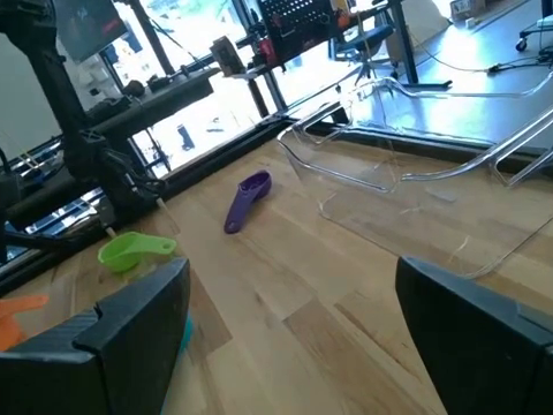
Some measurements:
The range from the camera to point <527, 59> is 105.5 inches.
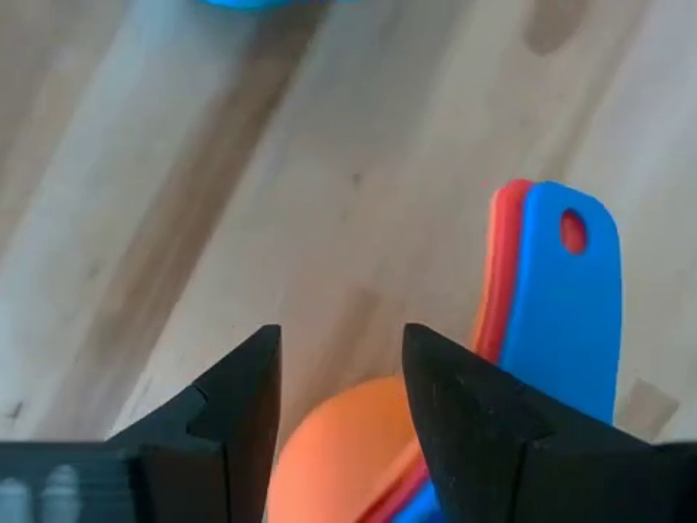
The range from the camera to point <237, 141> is 5.0 inches.
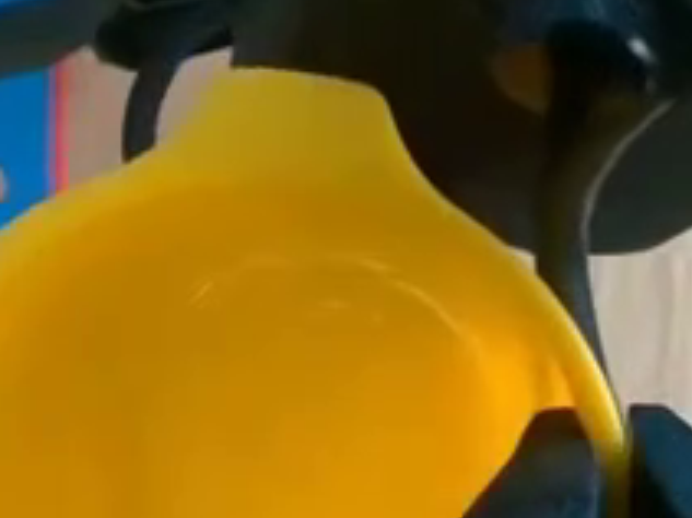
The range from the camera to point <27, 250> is 4.3 inches.
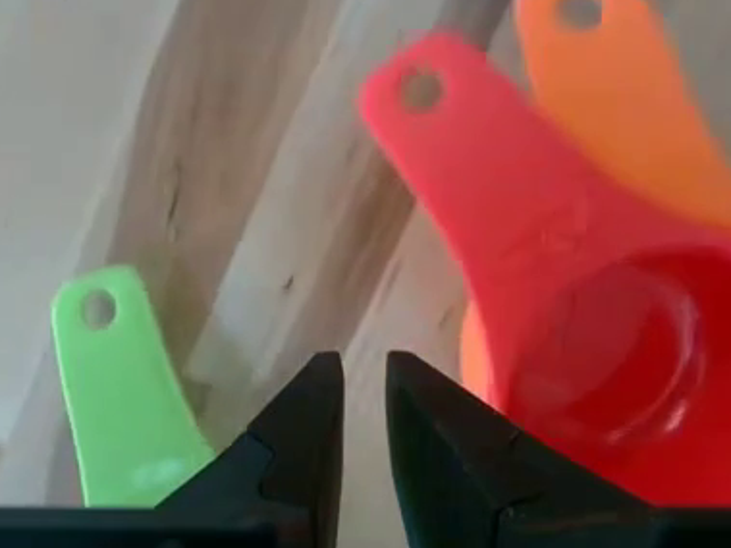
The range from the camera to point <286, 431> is 2.9 inches.
